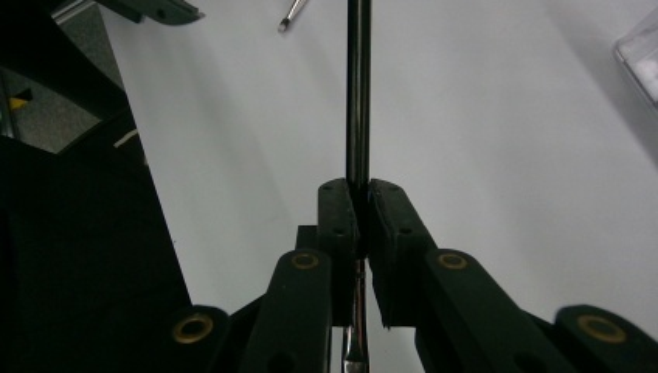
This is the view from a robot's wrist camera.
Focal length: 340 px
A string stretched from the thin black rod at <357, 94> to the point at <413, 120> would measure 13.8 centimetres.
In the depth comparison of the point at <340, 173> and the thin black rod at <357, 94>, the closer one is the thin black rod at <357, 94>.
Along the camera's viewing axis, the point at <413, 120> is 21.4 centimetres out.
